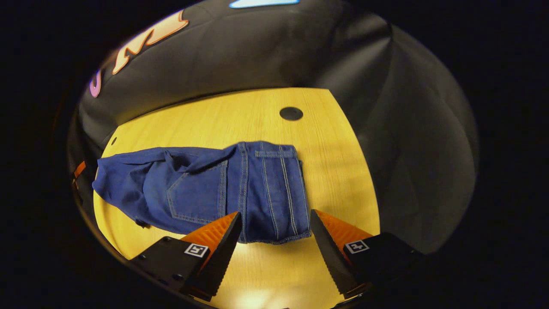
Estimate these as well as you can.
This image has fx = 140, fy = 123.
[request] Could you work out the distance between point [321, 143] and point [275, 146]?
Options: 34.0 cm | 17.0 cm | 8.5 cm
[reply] 8.5 cm
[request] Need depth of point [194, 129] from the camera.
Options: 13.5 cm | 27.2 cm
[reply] 27.2 cm
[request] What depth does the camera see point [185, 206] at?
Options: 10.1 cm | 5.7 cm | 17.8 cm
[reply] 17.8 cm
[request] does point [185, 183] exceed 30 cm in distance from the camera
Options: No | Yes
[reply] No
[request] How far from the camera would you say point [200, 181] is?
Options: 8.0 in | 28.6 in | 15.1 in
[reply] 8.0 in
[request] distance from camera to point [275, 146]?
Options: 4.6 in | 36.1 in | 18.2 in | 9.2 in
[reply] 9.2 in
